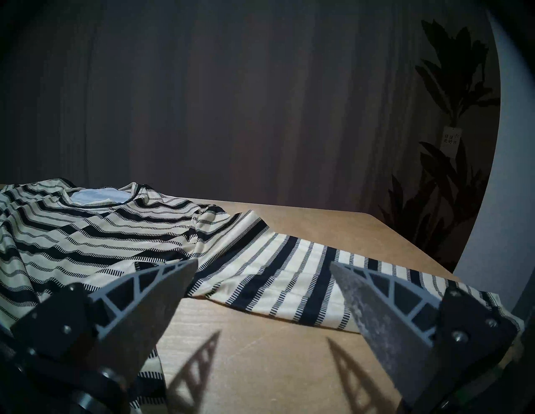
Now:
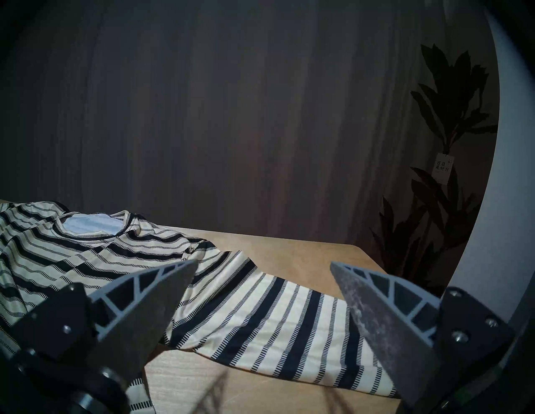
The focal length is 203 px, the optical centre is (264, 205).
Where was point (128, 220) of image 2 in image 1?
[136, 190]
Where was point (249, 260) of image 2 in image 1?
[261, 220]
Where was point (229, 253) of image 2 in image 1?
[240, 214]
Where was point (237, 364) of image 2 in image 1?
[253, 309]
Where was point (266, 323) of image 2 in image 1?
[282, 272]
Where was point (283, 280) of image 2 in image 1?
[296, 239]
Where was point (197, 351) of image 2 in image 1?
[211, 297]
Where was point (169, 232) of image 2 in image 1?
[178, 200]
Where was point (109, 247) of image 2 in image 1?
[117, 212]
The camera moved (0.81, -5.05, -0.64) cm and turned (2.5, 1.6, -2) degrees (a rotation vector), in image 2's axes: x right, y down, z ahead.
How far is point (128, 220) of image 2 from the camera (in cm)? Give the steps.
In image 1: (136, 190)
Lens distortion: too large to triangulate
Depth ≈ 36.8 cm
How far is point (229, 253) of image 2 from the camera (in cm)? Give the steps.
In image 1: (240, 214)
Lens distortion: small
With the camera's turn undone = (240, 214) rotated by (-2.5, -1.6, 2) degrees = (234, 222)
Parallax in y = 222 − 253 = -31 px
Pixels from centre = 222 − 205 = 17 px
Depth = (focal length × move down − pixels from centre × move ahead) / parallax = (203 × (-5.05) − 17 × (-0.64)) / (-31) = (-1025.15 − (-10.88)) / (-31) = -1014.27 / (-31) = 32.7 cm
